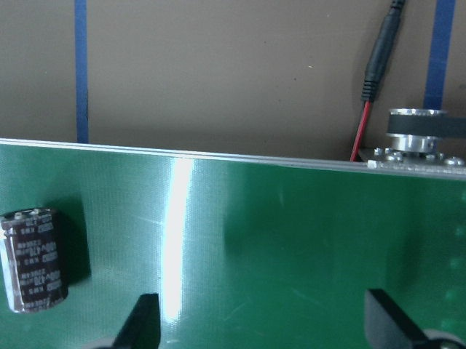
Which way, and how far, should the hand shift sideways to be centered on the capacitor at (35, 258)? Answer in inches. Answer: Left: 4.8 inches.
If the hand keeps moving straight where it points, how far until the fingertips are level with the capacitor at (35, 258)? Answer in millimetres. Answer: Approximately 26 millimetres.
